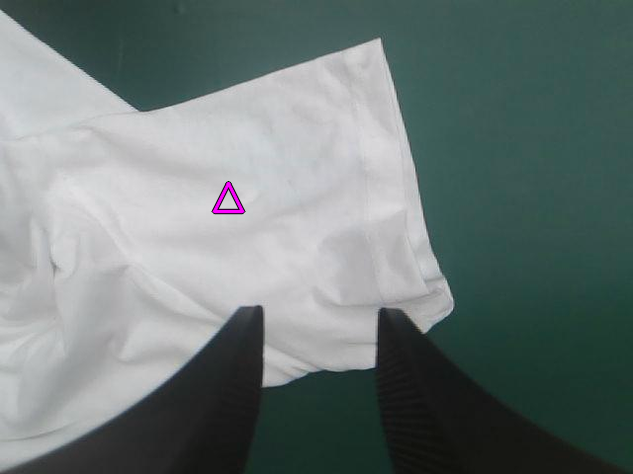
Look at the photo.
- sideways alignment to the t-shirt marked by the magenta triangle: 5cm left
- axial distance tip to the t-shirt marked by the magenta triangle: 15cm
